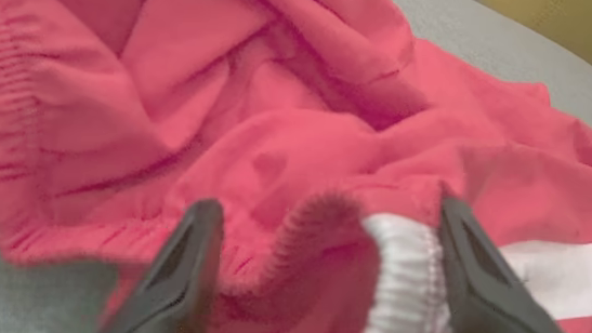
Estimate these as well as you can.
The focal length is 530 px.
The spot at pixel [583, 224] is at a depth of 25 centimeters.
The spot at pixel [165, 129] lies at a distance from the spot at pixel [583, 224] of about 21 centimeters.
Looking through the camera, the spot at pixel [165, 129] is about 13 centimeters away.
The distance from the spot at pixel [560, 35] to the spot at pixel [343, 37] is 70 centimeters.
